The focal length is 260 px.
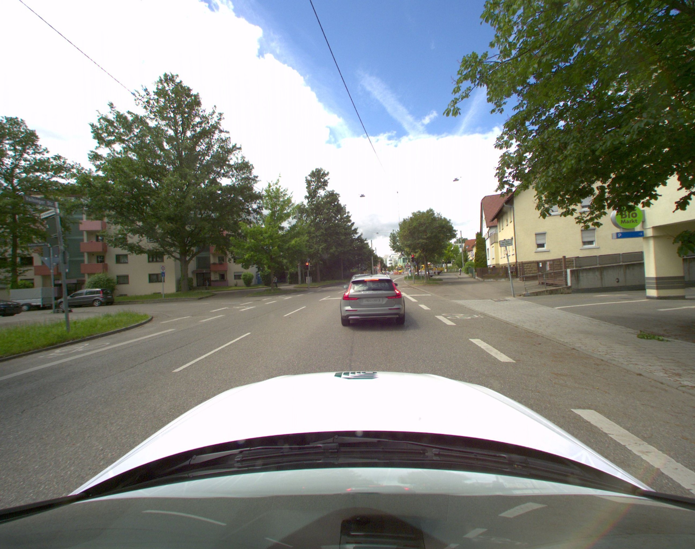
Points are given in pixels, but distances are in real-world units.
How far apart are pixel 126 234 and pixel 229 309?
1230 inches

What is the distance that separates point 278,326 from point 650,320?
34.0 ft

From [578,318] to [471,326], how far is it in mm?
3447

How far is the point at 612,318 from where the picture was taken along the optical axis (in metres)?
7.36

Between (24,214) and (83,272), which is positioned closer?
(24,214)

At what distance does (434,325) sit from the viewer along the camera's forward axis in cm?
739

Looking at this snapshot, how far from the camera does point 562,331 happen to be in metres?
6.40

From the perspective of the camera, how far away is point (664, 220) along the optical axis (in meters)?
10.1

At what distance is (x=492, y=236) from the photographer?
34788mm

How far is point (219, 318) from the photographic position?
36.5 ft

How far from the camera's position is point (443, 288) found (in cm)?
2031

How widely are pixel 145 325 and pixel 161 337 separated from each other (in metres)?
3.82

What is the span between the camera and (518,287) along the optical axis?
17.1 meters

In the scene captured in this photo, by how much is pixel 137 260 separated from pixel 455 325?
41622mm

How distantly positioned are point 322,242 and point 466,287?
76.2 ft

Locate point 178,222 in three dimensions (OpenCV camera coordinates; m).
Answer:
(-19.97, -5.70, 29.84)

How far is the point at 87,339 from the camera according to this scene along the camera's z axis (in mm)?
7786

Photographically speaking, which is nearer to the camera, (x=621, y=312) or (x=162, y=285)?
(x=621, y=312)

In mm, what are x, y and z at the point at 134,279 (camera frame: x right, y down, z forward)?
(-28665, 808, 34268)

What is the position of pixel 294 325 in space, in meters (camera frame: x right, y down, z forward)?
(-1.83, 1.62, 8.19)

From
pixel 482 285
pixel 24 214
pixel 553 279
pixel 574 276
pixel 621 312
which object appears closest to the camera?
pixel 621 312

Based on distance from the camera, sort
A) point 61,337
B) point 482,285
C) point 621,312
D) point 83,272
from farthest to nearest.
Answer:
1. point 83,272
2. point 482,285
3. point 621,312
4. point 61,337

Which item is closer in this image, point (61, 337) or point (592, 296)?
point (61, 337)
